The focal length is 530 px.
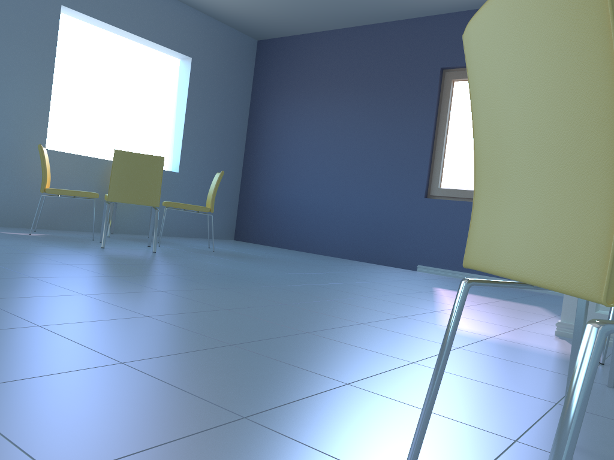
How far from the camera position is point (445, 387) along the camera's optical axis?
4.38 ft

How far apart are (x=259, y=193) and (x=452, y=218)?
2455 mm

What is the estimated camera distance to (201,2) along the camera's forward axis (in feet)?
18.3

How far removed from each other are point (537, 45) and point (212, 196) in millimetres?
4078

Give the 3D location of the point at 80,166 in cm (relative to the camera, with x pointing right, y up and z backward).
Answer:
(-211, 59, -495)

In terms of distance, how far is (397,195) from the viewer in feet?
17.5

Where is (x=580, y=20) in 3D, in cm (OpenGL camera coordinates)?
(28, 21, -54)

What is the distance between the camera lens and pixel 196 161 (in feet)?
19.8

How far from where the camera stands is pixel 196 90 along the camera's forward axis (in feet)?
19.5

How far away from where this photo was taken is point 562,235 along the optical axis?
22.4 inches

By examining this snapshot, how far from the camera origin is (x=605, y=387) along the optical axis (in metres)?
1.53

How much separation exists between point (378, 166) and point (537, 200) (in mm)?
4910

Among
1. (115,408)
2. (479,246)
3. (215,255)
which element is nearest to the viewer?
(479,246)

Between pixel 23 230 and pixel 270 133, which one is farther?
pixel 270 133

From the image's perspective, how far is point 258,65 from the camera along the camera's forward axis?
259 inches

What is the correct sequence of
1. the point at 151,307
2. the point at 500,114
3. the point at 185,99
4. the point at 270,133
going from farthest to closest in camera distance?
the point at 270,133 > the point at 185,99 > the point at 151,307 > the point at 500,114

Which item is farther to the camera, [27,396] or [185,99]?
[185,99]

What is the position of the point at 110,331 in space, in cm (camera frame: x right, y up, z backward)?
(-55, -28, -148)

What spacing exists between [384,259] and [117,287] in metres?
3.52

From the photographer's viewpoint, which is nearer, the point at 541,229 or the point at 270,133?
the point at 541,229

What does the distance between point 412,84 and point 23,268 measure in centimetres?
404

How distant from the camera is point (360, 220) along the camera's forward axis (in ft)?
18.2

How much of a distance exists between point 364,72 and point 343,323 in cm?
417
